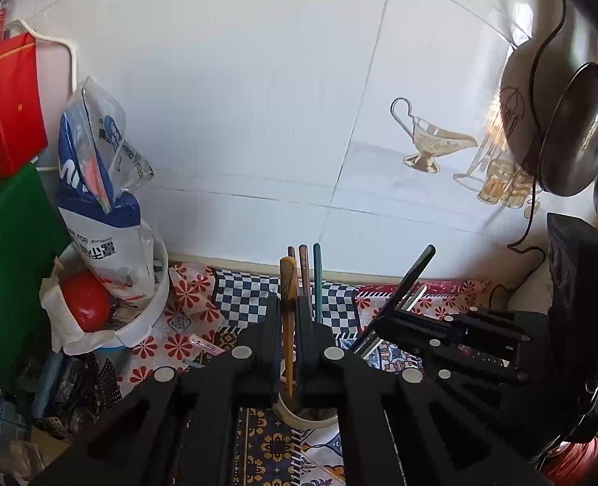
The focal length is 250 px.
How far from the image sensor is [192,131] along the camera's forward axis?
0.779ft

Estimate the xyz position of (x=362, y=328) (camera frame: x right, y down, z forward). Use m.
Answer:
(0.106, 0.141, 0.392)

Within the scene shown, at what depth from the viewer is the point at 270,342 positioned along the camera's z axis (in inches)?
3.25

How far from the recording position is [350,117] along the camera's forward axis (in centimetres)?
23.3

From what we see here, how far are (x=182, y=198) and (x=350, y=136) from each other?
0.222 meters

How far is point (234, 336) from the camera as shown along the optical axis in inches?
13.53

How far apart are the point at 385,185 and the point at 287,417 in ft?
0.931

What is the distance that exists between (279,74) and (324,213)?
181 millimetres

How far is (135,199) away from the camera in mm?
173

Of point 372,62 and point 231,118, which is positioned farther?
point 231,118

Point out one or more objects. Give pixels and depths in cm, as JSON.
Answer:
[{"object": "white cup", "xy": [305, 424], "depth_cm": 20.3}, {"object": "yellow stick", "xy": [288, 304], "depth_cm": 11.7}, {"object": "white bucket", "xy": [153, 304], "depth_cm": 25.8}, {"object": "tiled wall", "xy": [248, 100], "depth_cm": 21.8}, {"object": "plastic bag", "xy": [100, 190], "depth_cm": 13.9}, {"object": "black handle", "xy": [412, 275], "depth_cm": 14.8}]

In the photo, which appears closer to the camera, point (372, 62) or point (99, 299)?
point (372, 62)

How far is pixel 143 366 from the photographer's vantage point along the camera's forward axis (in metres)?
0.264

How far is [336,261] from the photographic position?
0.393 meters

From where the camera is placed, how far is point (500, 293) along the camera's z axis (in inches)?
17.71

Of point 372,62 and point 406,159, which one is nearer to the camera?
point 372,62

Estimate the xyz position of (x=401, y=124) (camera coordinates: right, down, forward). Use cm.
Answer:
(11.2, -12.7, 23.6)

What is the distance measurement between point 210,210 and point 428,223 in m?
0.312
